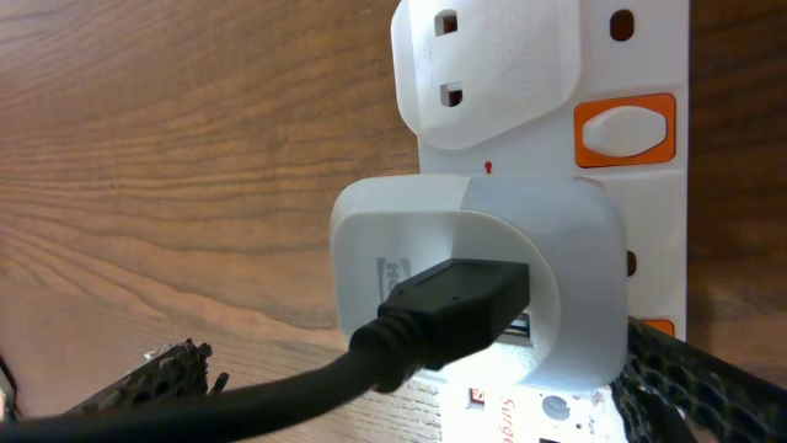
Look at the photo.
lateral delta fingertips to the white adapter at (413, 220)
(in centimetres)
right: 0.5

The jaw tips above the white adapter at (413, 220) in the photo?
no

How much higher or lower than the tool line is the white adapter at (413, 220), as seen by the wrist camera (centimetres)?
up: 3.6

